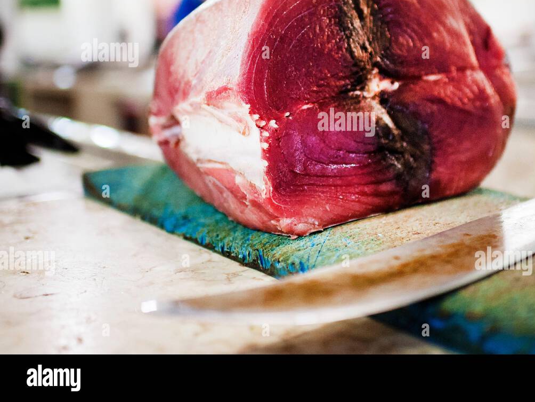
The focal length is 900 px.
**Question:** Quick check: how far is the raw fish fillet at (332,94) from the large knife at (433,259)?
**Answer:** 19.7cm

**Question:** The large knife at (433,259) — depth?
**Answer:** 70.4cm

